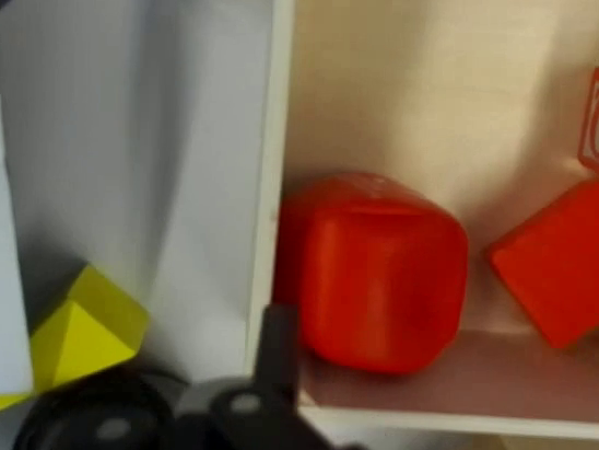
[INFO] the spot at pixel <473, 249> depth (from camera): 9.8 inches
[INFO] depth at the spot at pixel <131, 251>: 9.7 inches
[INFO] the spot at pixel <172, 114> camera range: 9.3 inches
[INFO] the spot at pixel <174, 172> observed depth: 9.5 inches
